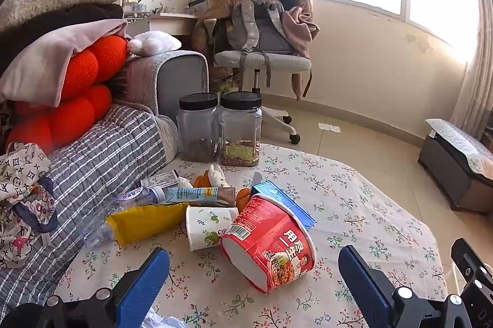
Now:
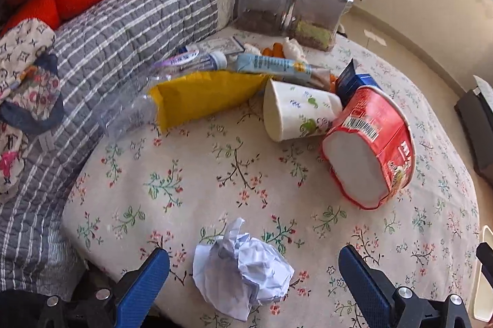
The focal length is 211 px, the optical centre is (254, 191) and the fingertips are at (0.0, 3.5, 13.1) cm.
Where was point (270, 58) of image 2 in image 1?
[188, 189]
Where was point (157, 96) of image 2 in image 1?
[113, 223]
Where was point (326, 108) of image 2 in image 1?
[226, 221]
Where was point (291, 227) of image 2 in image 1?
[205, 311]
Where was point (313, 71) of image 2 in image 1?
[218, 193]
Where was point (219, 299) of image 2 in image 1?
out of view
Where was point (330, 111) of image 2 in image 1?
[229, 223]
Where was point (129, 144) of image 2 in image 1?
[101, 253]
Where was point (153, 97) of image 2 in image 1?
[111, 223]
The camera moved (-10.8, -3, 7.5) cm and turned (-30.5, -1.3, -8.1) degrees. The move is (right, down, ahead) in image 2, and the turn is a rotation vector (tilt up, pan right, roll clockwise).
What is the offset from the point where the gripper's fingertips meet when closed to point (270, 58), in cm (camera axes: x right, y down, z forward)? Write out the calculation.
Match in image 1: (188, 189)
Lens distortion: too large to triangulate
Depth ~ 21.4 cm
Right of the camera ~ 1.9 cm
Down from the camera ~ -15.9 cm
Offset = (right, down, depth) - fingertips = (1.9, -15.9, 21.4) - (0.0, 3.5, 13.1) = (1.9, -19.4, 8.3) cm
If I closed now, would that point be between the fingertips? no
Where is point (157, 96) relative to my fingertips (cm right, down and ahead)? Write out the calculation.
Match in image 1: (113, 223)
Lens distortion: too large to triangulate
Depth ~ 16.7 cm
Right of the camera ~ -9.0 cm
Down from the camera ~ -8.9 cm
Offset = (right, down, depth) - fingertips = (-9.0, -8.9, 16.7) - (0.0, 3.5, 13.1) = (-9.0, -12.4, 3.6) cm
If I closed now, would that point be between the fingertips? no
